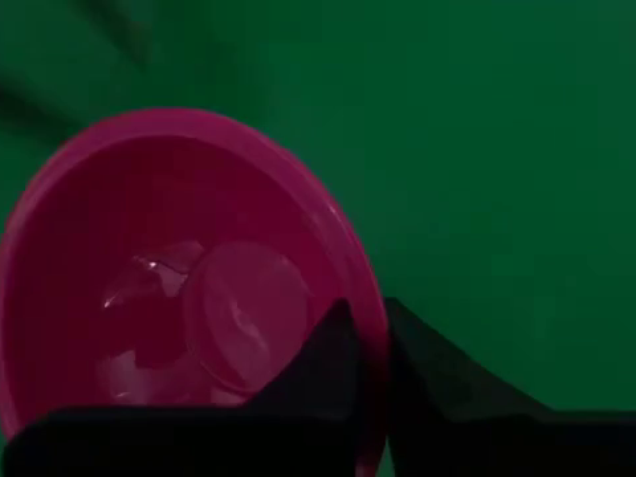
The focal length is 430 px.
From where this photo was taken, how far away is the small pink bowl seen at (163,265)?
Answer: approximately 5.6 inches
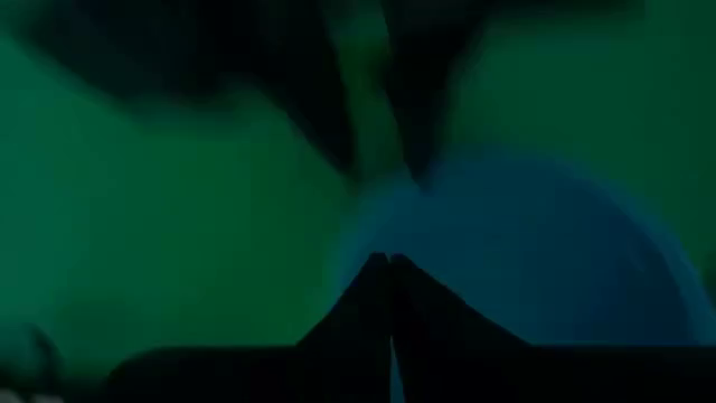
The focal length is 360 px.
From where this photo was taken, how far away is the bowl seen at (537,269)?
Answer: approximately 8.6 inches
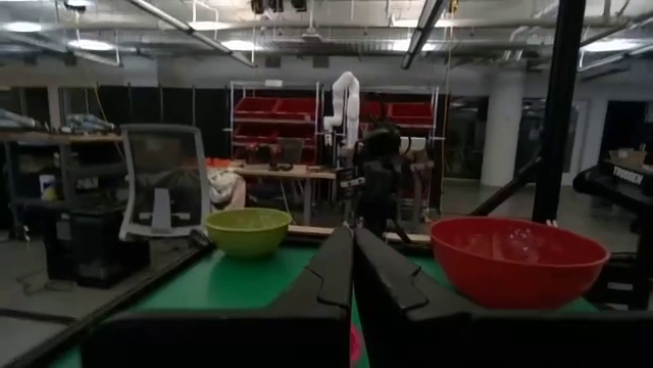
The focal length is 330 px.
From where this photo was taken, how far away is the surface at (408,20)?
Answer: approximately 160.1 inches
